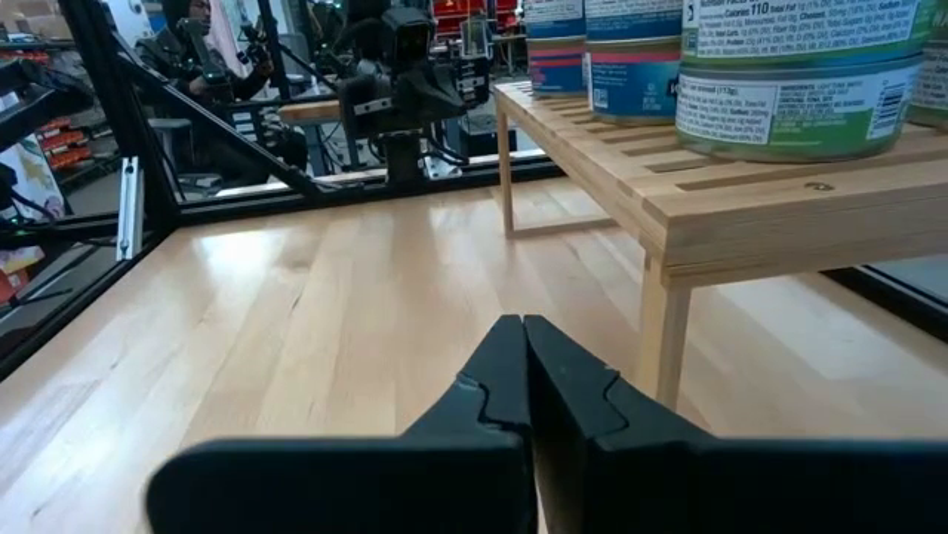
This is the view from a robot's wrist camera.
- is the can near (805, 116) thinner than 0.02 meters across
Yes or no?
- no
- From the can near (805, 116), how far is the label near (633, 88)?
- about 0.110 meters
